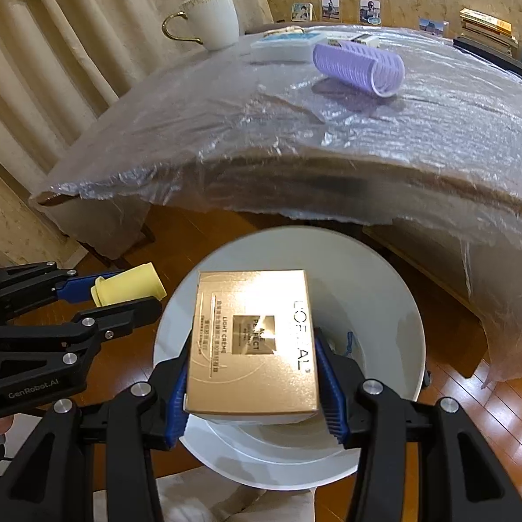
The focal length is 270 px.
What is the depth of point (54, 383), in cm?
7.5
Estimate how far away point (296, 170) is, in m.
0.145
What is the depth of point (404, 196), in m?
0.127
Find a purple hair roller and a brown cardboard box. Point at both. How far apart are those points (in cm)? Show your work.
Purple hair roller: pixel (376, 71), depth ≈ 13.8 cm
Brown cardboard box: pixel (251, 356), depth ≈ 7.5 cm
Gap in the image plane ≈ 18.7 cm
Depth gap = 13.8 - 7.5 = 6.3 cm
Straight-line distance = √(gap in the image plane² + depth gap²) = √(18.7² + 6.3²) = 19.7 cm
